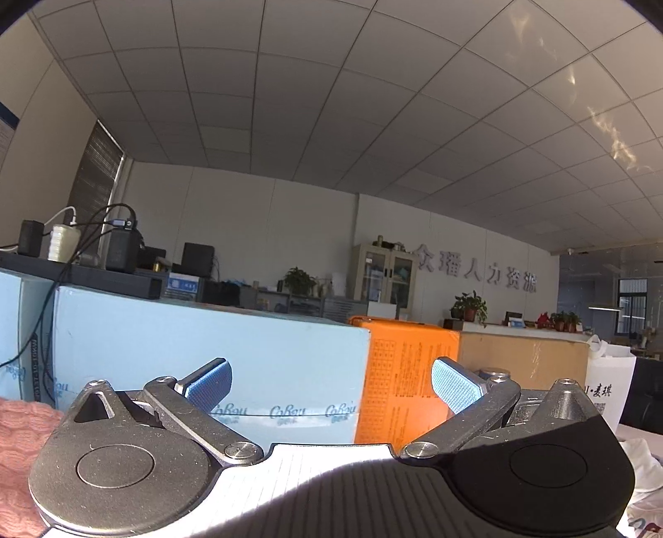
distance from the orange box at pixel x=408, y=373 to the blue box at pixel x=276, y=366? The blue box at pixel x=276, y=366 lies at a distance from the orange box at pixel x=408, y=373 of about 254 millimeters.
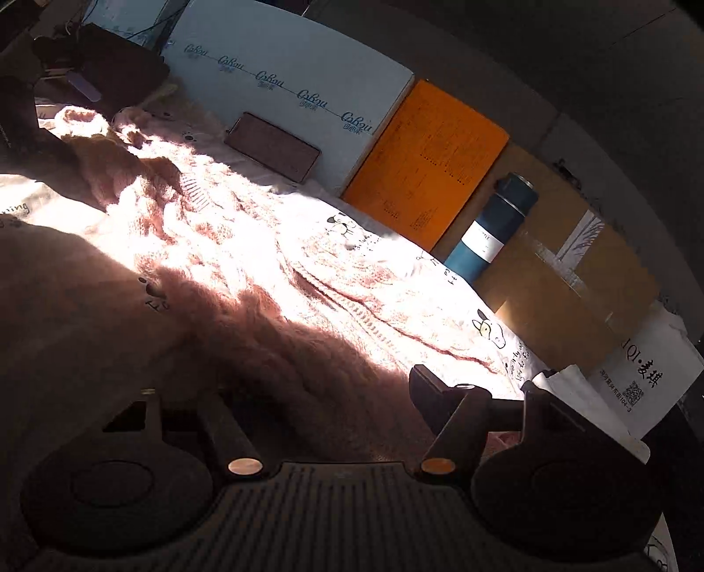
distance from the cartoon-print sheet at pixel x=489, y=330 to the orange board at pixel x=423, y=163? The orange board at pixel x=423, y=163 lies at a distance from the cartoon-print sheet at pixel x=489, y=330 of about 322 millimeters.
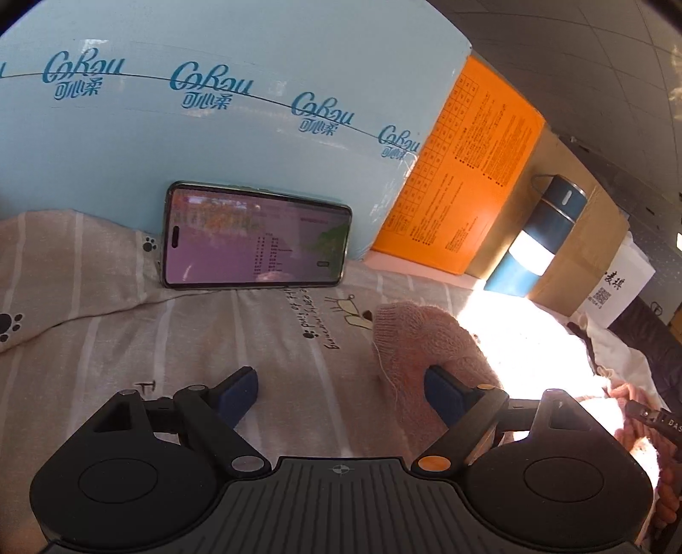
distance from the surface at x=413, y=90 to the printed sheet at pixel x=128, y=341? The printed sheet at pixel x=128, y=341 lies at a distance from the surface at x=413, y=90 of about 283 millimeters.
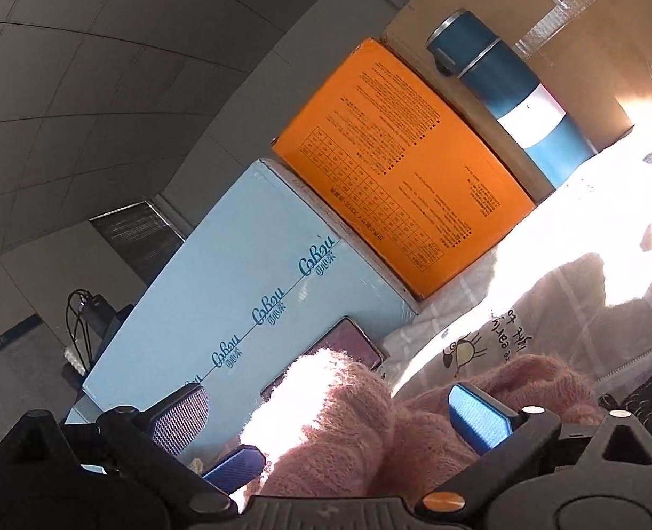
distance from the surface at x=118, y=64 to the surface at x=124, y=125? The surface at x=124, y=125 lies at a distance from the surface at x=118, y=64 of about 719 millimeters.
